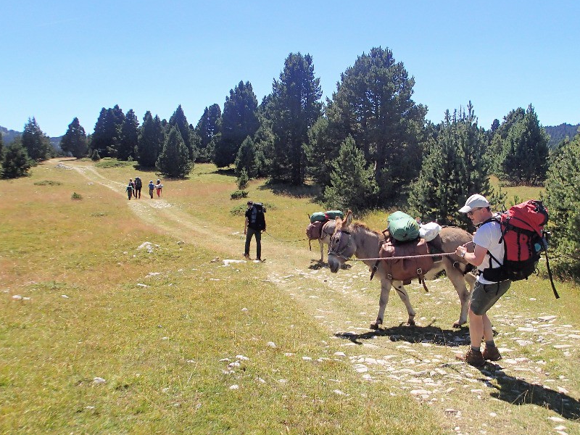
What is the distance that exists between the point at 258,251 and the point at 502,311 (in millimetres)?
11434

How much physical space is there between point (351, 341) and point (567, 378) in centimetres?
405

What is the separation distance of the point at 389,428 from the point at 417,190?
18.0m

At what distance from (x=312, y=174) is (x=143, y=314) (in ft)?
131

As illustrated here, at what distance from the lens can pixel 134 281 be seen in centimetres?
1372

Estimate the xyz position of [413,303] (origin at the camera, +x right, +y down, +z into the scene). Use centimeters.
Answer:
(404, 280, 1172)

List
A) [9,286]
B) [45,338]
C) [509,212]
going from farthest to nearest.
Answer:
[9,286]
[45,338]
[509,212]

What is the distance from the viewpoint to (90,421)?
177 inches

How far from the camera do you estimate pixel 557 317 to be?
8.99 m

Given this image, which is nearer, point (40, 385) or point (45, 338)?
point (40, 385)

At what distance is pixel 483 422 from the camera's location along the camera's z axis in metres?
4.72

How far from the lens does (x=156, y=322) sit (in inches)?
352

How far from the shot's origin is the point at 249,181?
195 feet

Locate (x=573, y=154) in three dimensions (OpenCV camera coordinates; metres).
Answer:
(11.18, -2.50, 13.94)

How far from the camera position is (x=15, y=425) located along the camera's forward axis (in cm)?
419

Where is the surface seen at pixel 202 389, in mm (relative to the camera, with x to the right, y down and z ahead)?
(-1299, 2577, 5511)

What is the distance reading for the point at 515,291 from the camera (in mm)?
11804

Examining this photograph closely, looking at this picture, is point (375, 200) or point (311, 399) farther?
point (375, 200)

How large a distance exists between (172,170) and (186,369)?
69665mm

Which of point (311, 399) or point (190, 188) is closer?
point (311, 399)

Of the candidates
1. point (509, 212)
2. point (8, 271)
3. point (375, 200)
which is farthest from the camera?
point (375, 200)

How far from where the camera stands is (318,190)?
4903 centimetres

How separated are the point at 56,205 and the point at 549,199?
40492 millimetres
